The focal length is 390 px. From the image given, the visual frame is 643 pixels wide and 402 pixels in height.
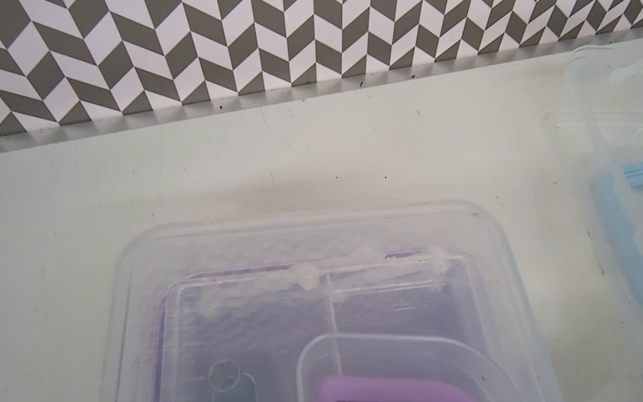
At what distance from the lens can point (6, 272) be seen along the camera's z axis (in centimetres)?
27.4

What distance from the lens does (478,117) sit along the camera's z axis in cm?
38.1

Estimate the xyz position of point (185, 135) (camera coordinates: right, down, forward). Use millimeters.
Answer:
(-118, -51, 361)

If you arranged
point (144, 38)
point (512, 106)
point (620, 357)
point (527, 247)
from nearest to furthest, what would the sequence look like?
point (620, 357), point (527, 247), point (144, 38), point (512, 106)

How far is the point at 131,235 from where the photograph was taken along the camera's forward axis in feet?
0.976

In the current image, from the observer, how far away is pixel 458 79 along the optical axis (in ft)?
1.349

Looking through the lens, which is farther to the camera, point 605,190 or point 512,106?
point 512,106

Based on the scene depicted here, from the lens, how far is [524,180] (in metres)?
0.337

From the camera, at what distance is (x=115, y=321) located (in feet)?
0.835

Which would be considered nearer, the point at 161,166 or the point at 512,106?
the point at 161,166

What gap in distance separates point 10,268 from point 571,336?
389 millimetres

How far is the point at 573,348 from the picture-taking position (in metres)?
0.251

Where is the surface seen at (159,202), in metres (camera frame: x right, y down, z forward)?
(-0.127, 0.003, 0.317)

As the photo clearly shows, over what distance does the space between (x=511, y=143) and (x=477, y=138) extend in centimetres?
3.0

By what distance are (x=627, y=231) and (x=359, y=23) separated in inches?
11.00

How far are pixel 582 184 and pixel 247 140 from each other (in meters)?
0.291

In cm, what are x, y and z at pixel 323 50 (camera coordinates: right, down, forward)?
(0.3, -12.9, 39.0)

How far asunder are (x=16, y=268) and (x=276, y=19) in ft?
0.881

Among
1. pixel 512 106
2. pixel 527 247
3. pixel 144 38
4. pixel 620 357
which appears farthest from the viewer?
pixel 512 106

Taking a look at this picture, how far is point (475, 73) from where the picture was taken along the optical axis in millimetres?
416

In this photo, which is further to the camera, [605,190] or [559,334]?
[605,190]

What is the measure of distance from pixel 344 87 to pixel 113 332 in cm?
28.7

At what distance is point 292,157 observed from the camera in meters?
0.350
